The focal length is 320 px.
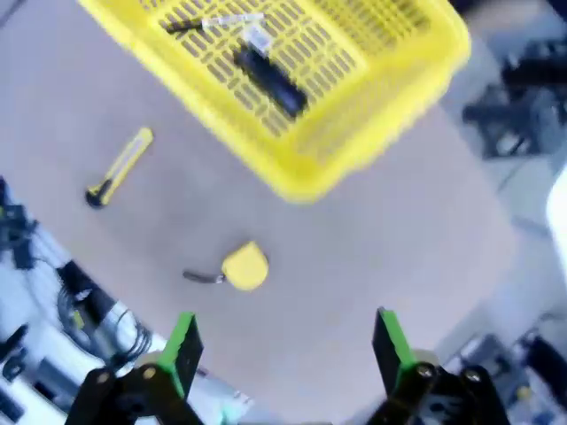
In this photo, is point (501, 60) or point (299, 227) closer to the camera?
point (299, 227)

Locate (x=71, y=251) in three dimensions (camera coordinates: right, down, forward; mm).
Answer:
(-338, 48, 434)

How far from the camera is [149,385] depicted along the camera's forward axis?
0.086 meters

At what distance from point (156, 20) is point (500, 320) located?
2.291 meters

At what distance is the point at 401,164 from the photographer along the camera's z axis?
0.464 metres

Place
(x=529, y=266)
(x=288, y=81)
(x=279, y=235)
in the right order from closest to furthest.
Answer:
(x=288, y=81)
(x=279, y=235)
(x=529, y=266)

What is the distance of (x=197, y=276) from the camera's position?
45.5 cm

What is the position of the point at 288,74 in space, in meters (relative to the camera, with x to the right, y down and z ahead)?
(0.006, -0.201, 0.410)

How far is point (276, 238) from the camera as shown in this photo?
1.536ft

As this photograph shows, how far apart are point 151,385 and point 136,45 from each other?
0.825 feet

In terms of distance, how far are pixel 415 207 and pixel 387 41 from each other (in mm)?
258

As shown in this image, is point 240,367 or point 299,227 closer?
point 299,227

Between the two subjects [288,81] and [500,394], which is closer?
[288,81]

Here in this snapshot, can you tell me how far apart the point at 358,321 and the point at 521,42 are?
2003 millimetres

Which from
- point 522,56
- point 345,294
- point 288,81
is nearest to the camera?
point 288,81

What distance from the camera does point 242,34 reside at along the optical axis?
15.22 inches

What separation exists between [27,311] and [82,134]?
52.0 centimetres

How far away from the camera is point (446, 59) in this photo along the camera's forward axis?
252mm

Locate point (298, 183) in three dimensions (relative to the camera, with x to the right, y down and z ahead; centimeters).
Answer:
(1.1, -3.1, 26.2)

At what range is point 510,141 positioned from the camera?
1.421 m

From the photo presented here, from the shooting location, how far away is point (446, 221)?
0.496 meters

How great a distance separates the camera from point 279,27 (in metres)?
0.391

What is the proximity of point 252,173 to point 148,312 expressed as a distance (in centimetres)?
27.6
